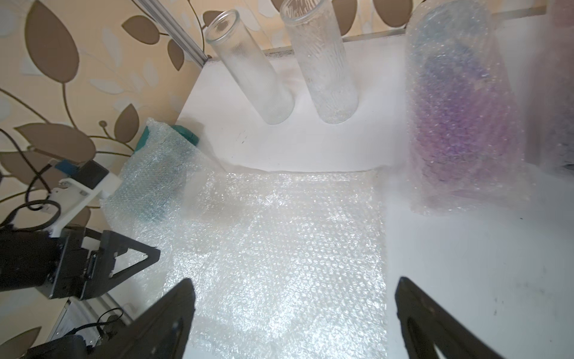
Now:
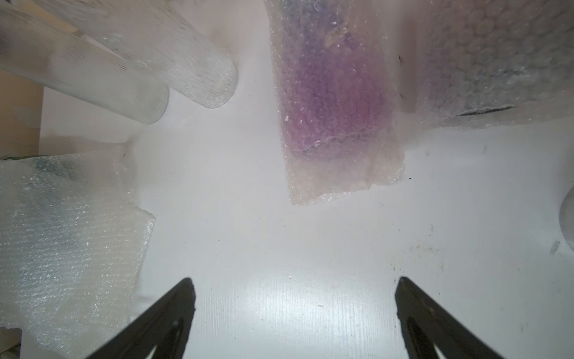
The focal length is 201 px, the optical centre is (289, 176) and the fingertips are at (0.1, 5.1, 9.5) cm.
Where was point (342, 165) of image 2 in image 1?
[474, 176]
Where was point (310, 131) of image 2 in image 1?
[455, 143]
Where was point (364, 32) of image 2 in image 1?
[506, 86]
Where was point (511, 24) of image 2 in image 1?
out of view
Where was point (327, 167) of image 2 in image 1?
[459, 177]
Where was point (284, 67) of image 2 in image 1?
[432, 98]
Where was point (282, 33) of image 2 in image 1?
[430, 76]
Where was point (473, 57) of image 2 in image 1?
out of view
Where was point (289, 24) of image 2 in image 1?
[441, 70]
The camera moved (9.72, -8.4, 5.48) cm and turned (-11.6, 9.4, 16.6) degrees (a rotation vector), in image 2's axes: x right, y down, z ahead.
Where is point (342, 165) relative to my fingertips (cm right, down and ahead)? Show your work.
Same point in image 1: (474, 176)
Lens distortion: small
With the camera's turn undone = (474, 176) rotated by (11.6, -9.4, -16.6) degrees = (415, 93)
Disparity in x = 415 - 342 = 73 px
Pixels from centre = 415 - 289 = 126 px
Depth = (focal length · move right - pixels from centre · move ahead) / disparity = (201 · 9.72 - 126 · 5.48) / 73 = (1953.72 - 690.48) / 73 = 1263.24 / 73 = 17.3 cm
Right of the camera = (x - centre x) · depth / focal length = (342 - 289) · 17.3 / 201 = 4.6 cm
Down from the camera = (y - centre y) · depth / focal length = (165 - 176) · 17.3 / 201 = -0.9 cm
From the fingertips = (right, down, depth) - fingertips = (4.6, -0.9, 17.3) - (0.1, 5.1, 9.5) = (4.5, -6.0, 7.8) cm
Between the fingers? no
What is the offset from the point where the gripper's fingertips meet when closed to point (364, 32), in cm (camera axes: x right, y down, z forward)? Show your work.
Same point in image 1: (506, 86)
Lens distortion: small
With the camera's turn undone = (506, 86) rotated by (11.6, -9.4, -16.6) degrees = (431, -7)
Disparity in x = 431 - 364 = 67 px
Pixels from centre = 431 - 289 = 142 px
Depth = (focal length · move right - pixels from centre · move ahead) / disparity = (201 · 9.72 - 142 · 5.48) / 67 = (1953.72 - 778.16) / 67 = 1175.56 / 67 = 17.5 cm
Right of the camera ≈ 6.5 cm
Down from the camera ≈ -11.7 cm
From the fingertips = (right, down, depth) - fingertips = (6.5, -11.7, 17.5) - (0.1, 5.1, 9.5) = (6.4, -16.8, 8.0) cm
Between the fingers? no
